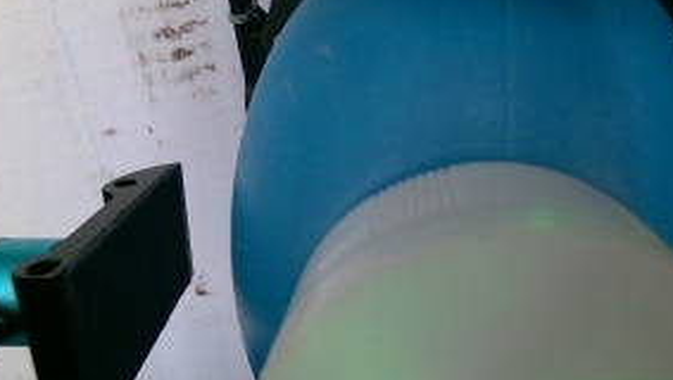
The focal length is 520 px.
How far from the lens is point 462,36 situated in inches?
2.72

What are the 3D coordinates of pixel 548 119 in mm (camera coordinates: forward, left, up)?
(68, -28, 9)

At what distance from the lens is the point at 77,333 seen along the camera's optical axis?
76 mm

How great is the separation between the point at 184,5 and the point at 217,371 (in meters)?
0.210

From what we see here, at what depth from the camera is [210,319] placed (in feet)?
0.997

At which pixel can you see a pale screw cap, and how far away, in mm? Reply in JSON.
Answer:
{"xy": [538, 331], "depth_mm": 47}

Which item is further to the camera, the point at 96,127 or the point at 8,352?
the point at 8,352

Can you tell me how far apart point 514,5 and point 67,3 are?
0.836 ft

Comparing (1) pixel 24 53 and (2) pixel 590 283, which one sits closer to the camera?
(2) pixel 590 283

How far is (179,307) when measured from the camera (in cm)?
30.4

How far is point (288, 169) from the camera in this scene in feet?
0.254

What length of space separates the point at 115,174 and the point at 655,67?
0.270 metres

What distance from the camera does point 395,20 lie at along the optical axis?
0.232 feet

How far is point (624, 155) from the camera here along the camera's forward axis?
68mm

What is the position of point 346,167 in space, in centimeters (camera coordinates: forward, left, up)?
(7.2, -0.1, 0.3)

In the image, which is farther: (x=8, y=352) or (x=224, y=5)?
(x=8, y=352)

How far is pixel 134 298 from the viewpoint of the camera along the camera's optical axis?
0.092 meters

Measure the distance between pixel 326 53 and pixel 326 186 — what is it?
0.019 m
